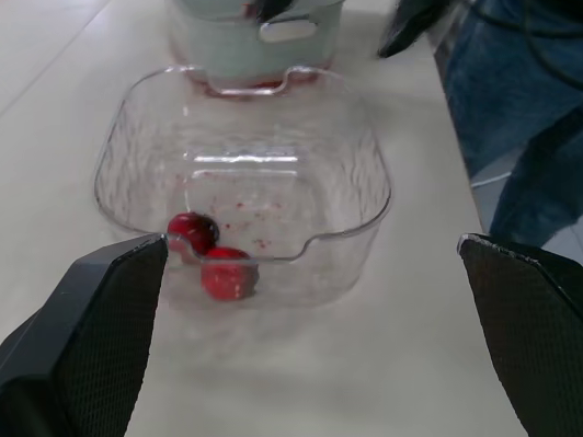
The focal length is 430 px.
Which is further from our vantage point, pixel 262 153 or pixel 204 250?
pixel 262 153

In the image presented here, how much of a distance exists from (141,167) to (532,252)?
284 millimetres

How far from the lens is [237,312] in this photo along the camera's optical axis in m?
0.24

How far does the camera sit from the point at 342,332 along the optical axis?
9.55 inches

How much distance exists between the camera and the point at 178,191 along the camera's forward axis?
0.30 metres

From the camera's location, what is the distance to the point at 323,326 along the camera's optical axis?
244 millimetres

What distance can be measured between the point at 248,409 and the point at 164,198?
0.15 meters

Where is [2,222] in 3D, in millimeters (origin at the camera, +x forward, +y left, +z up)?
(275, 190, -3)

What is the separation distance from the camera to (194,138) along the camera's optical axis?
34.3 centimetres

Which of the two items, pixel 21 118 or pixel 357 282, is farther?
pixel 21 118

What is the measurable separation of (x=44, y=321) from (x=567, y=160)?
0.90m

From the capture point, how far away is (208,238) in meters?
0.26

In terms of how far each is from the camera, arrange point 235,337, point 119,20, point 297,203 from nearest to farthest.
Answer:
point 235,337
point 297,203
point 119,20

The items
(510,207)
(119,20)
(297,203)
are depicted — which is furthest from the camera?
(510,207)

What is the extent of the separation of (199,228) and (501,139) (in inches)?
25.01

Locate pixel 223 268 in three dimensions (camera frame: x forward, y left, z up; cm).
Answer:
(23.6, 3.7, -2.7)

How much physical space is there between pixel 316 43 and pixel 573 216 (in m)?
0.76

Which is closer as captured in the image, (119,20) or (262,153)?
(262,153)

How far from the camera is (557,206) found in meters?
0.87

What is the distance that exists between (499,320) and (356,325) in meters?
0.16

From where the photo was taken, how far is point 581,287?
2.76 inches

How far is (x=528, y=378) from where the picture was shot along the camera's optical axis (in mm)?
77

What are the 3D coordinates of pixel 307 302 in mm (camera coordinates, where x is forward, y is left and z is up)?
(253, -9, -49)
